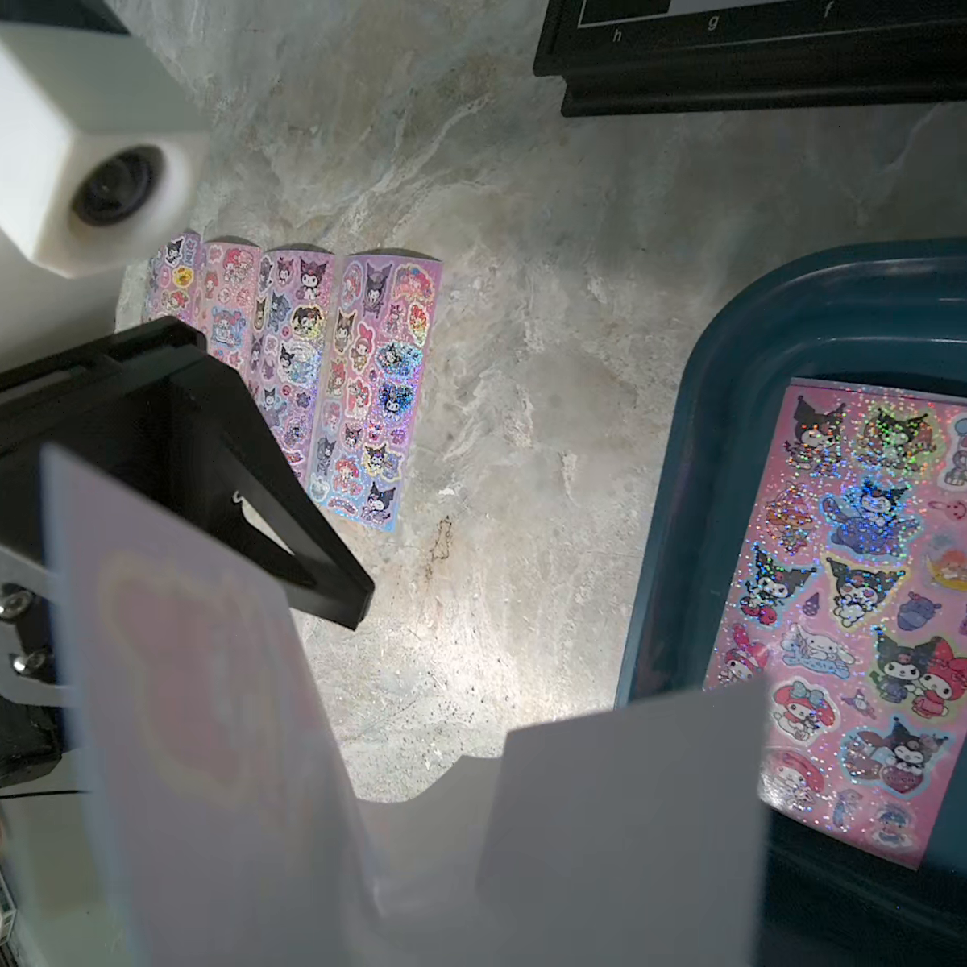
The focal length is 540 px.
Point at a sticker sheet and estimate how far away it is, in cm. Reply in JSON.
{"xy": [898, 515], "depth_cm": 21.4}
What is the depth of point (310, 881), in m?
0.081
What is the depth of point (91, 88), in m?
0.093
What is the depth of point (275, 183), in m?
0.414
